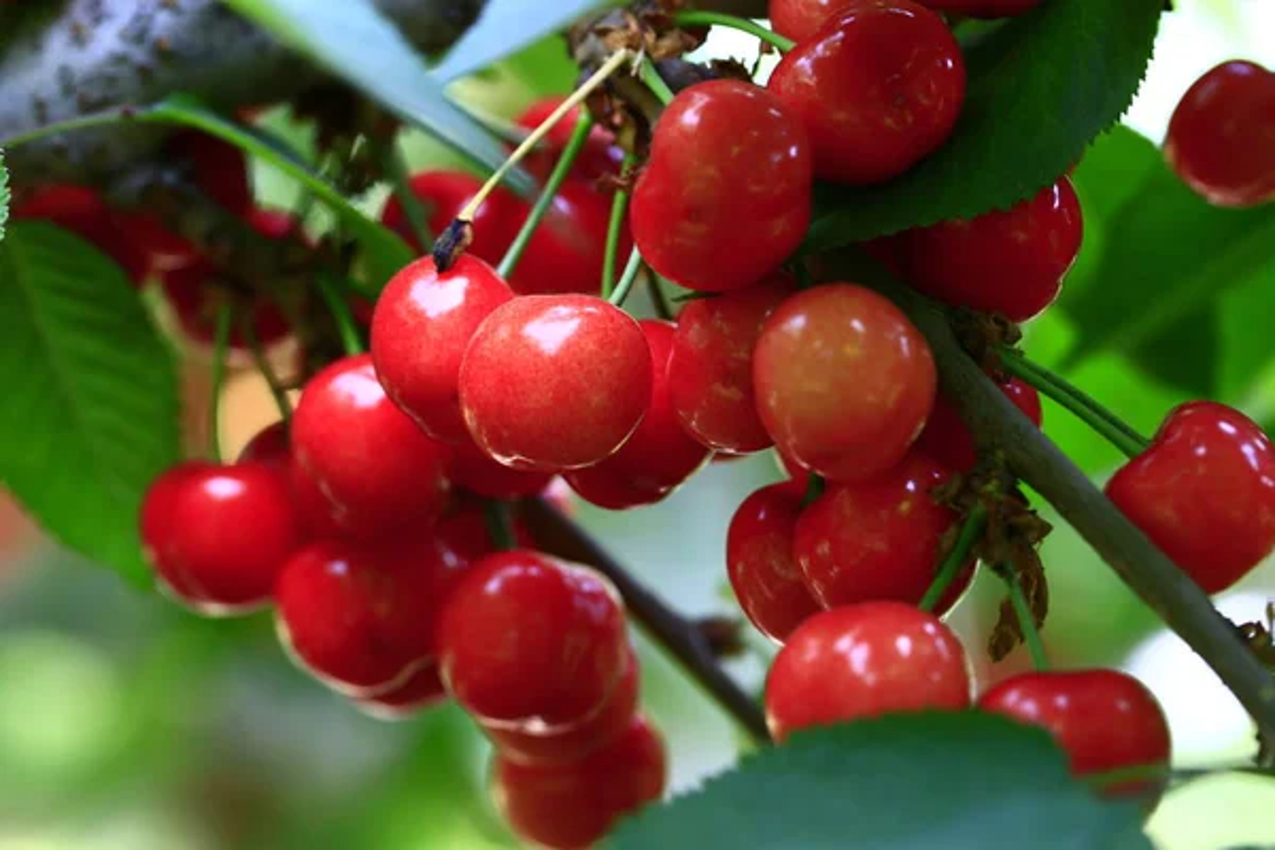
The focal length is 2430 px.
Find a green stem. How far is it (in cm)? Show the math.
Pixel: (547, 194)
Edge pixels: (502, 277), (591, 115)
Span in pixels = √((591 − 502)² + (277 − 115)²) = 185 px
Actual span ≈ 2.1 cm
Depth = focal length × actual span ÷ span in pixels = 2430 × 2.1 ÷ 185 = 27.6 cm
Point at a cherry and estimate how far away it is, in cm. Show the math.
Pixel: (723, 188)
Edge pixels: (693, 287), (751, 86)
Span in pixels = √((751 − 693)² + (287 − 86)²) = 209 px
Actual span ≈ 2.2 cm
Depth = focal length × actual span ÷ span in pixels = 2430 × 2.2 ÷ 209 = 25.6 cm
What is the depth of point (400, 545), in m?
0.332
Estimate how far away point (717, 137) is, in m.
0.249
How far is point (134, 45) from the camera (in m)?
0.353
